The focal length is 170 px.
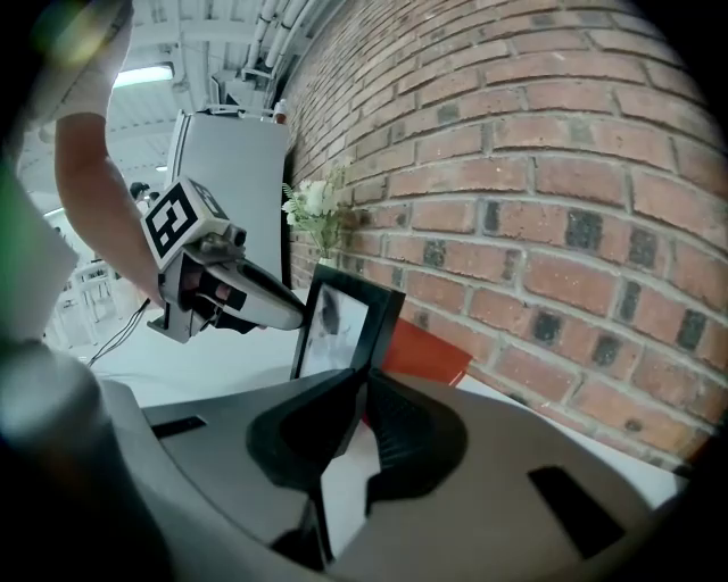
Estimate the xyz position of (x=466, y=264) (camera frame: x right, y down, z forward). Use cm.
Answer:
(14.2, -3.4, 22.0)

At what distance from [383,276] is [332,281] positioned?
22.6 centimetres

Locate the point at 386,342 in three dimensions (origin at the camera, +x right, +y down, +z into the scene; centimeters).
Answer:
(1.4, 3.7, 11.3)

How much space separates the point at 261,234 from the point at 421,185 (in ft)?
2.52

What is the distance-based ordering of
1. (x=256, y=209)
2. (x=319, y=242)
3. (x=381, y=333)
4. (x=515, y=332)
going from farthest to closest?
1. (x=256, y=209)
2. (x=319, y=242)
3. (x=515, y=332)
4. (x=381, y=333)

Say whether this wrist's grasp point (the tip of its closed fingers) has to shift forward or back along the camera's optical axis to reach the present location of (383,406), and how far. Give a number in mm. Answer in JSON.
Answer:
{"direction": "back", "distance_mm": 18}

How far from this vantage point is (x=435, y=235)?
254mm

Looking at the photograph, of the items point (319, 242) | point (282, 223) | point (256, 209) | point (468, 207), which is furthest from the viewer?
point (282, 223)

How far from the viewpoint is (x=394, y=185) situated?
0.30 meters

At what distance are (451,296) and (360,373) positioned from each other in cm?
19.5

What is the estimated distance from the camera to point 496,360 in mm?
194

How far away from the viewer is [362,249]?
0.41m

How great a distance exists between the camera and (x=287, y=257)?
3.190ft

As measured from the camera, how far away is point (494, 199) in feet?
0.58

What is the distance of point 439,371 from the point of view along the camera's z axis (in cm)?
19.3

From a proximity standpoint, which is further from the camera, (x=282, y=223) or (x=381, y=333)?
(x=282, y=223)

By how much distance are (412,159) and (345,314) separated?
297 millimetres

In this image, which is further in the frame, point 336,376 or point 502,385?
point 502,385

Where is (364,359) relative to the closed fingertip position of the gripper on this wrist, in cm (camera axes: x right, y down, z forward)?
(0.6, -0.4, 0.6)

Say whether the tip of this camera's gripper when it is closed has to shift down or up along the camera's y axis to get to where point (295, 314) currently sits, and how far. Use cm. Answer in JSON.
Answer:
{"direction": "up", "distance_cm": 2.7}

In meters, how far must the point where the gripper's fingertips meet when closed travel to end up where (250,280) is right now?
0.14

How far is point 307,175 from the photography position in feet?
2.07

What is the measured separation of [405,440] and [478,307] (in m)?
0.20

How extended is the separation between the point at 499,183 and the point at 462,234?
85 millimetres

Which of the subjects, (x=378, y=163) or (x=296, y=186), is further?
(x=296, y=186)

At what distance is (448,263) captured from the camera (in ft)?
0.80

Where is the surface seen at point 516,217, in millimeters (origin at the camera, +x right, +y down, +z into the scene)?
(182, -85, 159)
